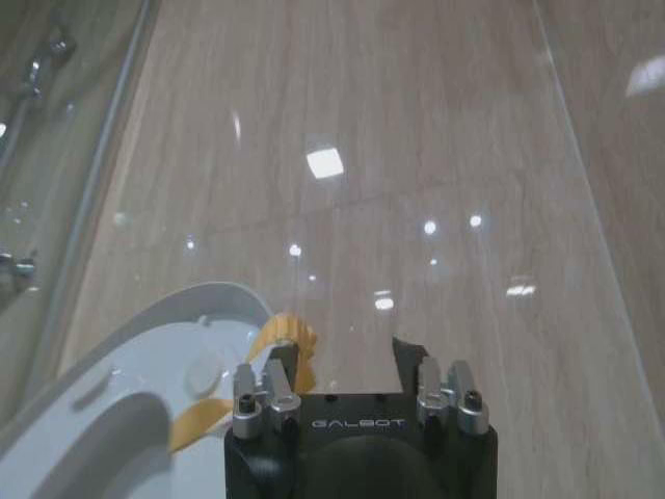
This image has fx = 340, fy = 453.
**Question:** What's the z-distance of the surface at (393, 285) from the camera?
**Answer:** 0.66 metres

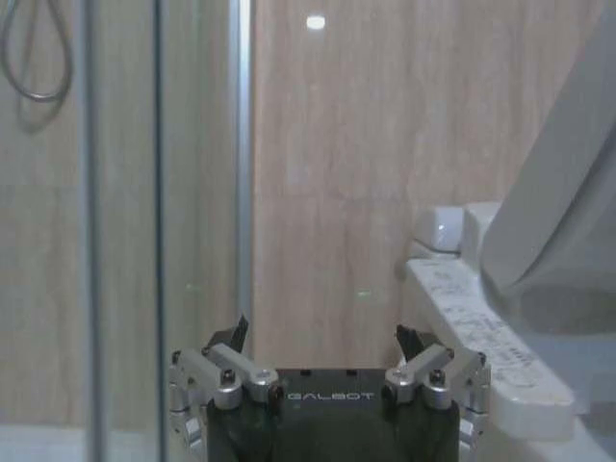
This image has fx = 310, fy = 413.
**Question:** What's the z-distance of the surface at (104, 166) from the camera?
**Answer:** 0.27 metres

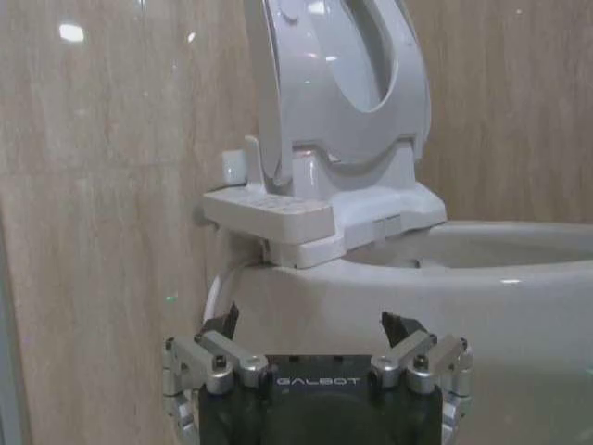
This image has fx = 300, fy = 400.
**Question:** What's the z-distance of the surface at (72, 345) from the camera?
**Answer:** 0.55 metres

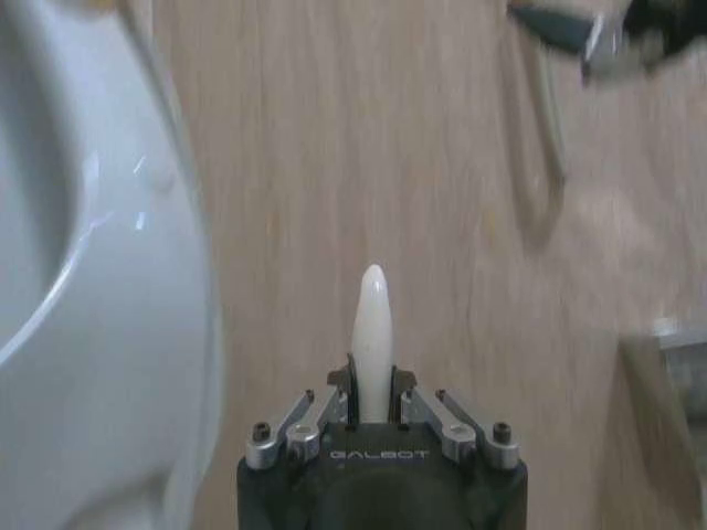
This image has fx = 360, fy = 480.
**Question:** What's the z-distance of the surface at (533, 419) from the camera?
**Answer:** 0.45 metres

